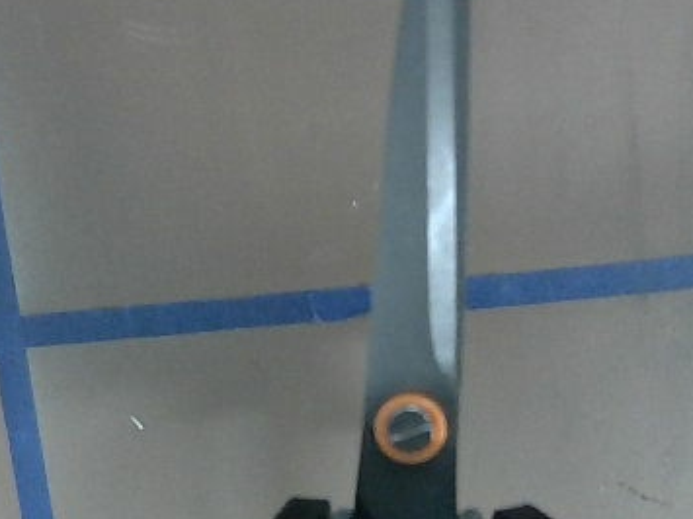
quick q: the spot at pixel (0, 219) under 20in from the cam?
Yes.
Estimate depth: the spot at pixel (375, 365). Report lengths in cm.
14.2cm.
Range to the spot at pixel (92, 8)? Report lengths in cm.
25.7cm.
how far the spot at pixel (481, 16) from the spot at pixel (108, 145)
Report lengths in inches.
4.4in.
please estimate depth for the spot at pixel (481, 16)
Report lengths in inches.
10.2in.
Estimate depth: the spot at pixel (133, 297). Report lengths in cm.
26.0cm.
